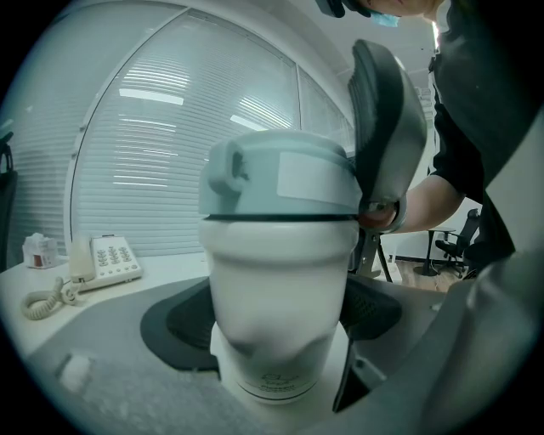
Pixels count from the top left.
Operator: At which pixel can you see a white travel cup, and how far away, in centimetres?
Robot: 272,296, 4 centimeters
